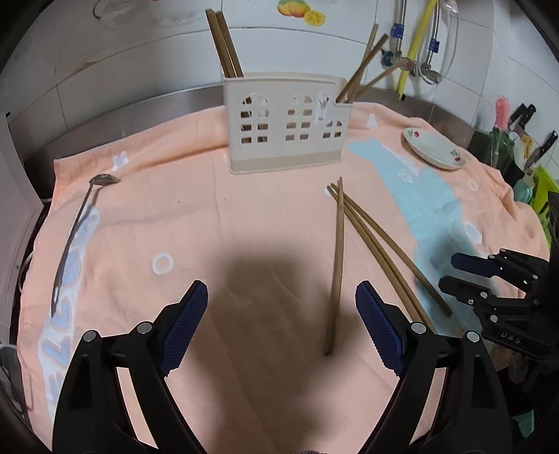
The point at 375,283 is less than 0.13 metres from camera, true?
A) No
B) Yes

A

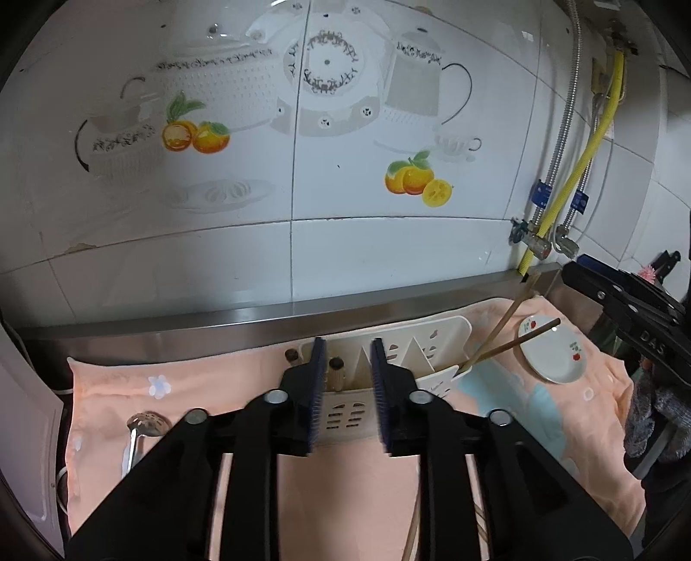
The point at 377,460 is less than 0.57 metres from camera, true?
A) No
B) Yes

B

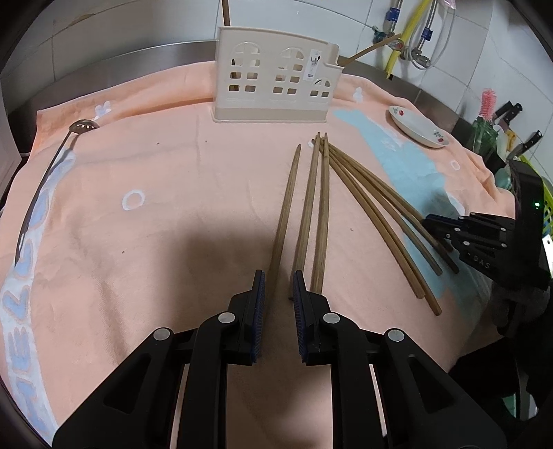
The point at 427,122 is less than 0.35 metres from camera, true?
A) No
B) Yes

A

